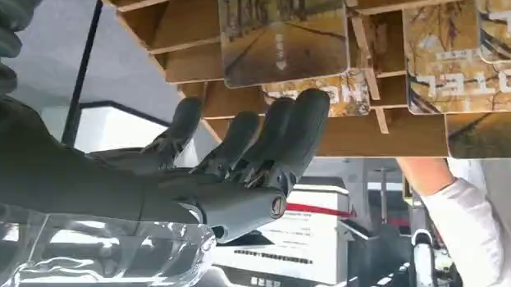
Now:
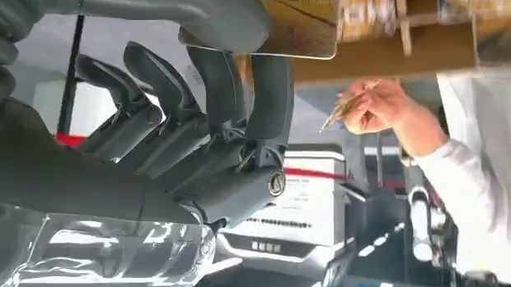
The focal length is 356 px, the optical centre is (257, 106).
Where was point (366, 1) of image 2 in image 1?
[340, 83]
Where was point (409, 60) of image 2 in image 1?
[387, 137]
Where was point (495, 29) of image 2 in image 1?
[465, 123]
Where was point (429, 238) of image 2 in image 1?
[433, 283]
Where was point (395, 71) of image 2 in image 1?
[372, 150]
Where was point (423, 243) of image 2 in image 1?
out of view
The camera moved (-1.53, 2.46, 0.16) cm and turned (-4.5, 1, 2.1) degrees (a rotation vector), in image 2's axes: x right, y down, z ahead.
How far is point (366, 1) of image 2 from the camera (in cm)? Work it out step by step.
Same point in image 1: (340, 83)
Lens distortion: small
Without the rotation = (340, 83) rotated by (4.5, -1, -2.1) degrees = (333, 52)
Disparity in y = 52 - 1 = 51 px
Pixels from centre = 52 - 106 = -54 px
Depth = (focal length * move down - pixels from centre * move ahead) / disparity = (356 * 2.46 - (-54) * 0.16) / 51 = (875.76 - (-8.64)) / 51 = 884.4 / 51 = 17.3 cm
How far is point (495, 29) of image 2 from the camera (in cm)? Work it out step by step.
Same point in image 1: (465, 123)
Lens distortion: small
Without the rotation = (465, 123) rotated by (4.5, -1, -2.1) degrees = (457, 88)
Disparity in y = 88 - 29 = 59 px
Pixels from centre = 88 - 106 = -18 px
Depth = (focal length * move down - pixels from centre * move ahead) / disparity = (356 * 2.46 - (-18) * 0.16) / 59 = (875.76 - (-2.88)) / 59 = 878.64 / 59 = 14.9 cm
